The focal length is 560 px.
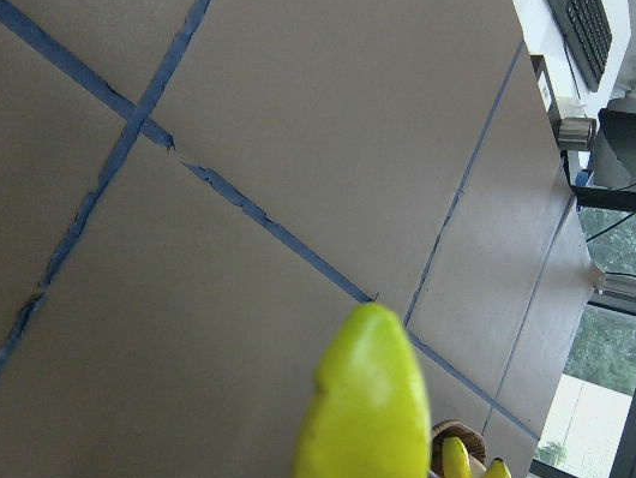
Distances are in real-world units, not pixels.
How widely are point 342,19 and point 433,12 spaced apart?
0.140 m

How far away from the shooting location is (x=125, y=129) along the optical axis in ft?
0.995

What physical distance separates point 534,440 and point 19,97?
3.957 feet

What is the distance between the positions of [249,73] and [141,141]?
0.092 metres

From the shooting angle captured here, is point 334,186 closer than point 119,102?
No

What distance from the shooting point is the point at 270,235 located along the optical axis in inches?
16.28

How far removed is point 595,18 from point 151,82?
1.195m

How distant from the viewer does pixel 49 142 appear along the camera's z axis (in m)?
0.272

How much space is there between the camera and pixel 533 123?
795 mm

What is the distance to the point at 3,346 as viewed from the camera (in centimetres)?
27.4

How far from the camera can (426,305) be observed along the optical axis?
64.3 cm

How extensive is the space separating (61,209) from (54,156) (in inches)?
1.07

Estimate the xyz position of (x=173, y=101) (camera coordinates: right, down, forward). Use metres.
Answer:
(-0.084, -0.080, 0.324)

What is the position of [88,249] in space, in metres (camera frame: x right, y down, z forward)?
(-0.125, 0.006, 0.300)

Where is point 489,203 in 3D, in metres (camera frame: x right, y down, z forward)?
(0.219, -0.045, 0.725)

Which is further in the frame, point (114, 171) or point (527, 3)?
point (527, 3)

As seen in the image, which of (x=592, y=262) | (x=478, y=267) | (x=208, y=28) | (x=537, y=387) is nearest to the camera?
(x=208, y=28)

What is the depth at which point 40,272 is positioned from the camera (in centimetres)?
28.1

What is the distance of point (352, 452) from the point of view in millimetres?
215

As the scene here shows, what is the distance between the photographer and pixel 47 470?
30.6 cm

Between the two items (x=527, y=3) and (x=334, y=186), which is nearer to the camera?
(x=334, y=186)

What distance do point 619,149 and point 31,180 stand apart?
1.062 meters

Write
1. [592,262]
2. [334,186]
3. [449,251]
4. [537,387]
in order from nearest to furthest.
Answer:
[334,186], [449,251], [537,387], [592,262]
